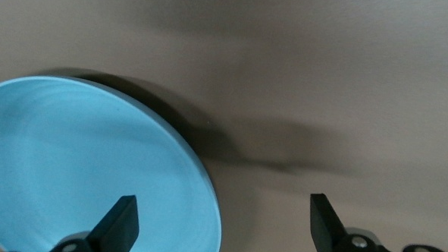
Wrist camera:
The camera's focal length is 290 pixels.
- Is the blue plate at (91, 159) less than 15 cm from the gripper's fingertips? (Y/N)
- Y.
